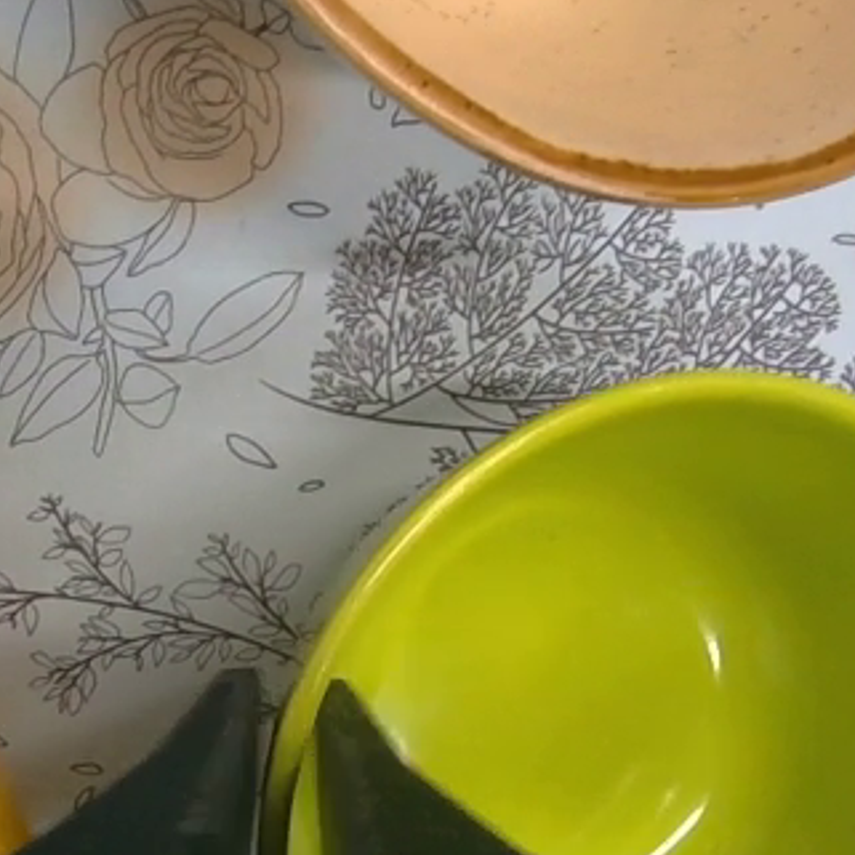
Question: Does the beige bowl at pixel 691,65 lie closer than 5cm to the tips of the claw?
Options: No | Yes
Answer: No

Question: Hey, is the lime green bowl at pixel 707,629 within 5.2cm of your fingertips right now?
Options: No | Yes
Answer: No

